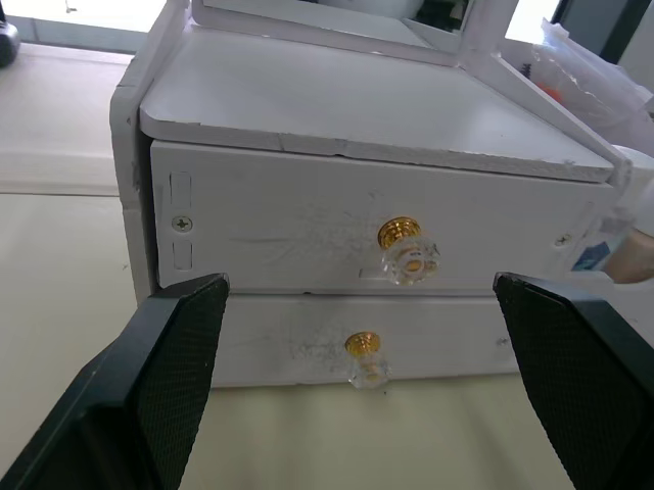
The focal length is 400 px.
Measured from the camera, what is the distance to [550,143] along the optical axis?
13.9 cm

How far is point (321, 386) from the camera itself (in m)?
0.180

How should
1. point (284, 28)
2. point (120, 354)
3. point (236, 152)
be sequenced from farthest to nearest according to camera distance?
point (284, 28) → point (236, 152) → point (120, 354)

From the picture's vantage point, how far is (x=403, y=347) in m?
0.168

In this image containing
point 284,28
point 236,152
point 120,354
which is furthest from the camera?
point 284,28

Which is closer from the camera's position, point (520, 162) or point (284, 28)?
point (520, 162)

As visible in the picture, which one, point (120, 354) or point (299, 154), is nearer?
point (120, 354)

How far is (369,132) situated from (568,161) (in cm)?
6.7

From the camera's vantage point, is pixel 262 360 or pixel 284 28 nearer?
pixel 262 360

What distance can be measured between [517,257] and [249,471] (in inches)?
4.86

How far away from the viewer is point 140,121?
0.101m

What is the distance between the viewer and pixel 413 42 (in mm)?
213

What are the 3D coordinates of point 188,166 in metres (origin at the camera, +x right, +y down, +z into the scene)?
(-0.035, -0.019, 0.101)

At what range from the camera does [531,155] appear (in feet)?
0.407

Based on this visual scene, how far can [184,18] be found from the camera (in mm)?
177

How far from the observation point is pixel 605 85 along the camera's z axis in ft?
0.819

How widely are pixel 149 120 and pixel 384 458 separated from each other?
14.6 centimetres

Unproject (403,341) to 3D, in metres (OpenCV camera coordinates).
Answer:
(0.032, 0.040, 0.166)

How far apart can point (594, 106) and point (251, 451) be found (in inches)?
11.15

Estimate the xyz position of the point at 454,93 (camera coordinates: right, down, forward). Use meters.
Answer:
(0.056, -0.066, 0.176)

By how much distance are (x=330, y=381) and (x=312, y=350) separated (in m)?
0.023

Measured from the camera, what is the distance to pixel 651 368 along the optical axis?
6.0cm

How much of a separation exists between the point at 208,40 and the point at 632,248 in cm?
22.7
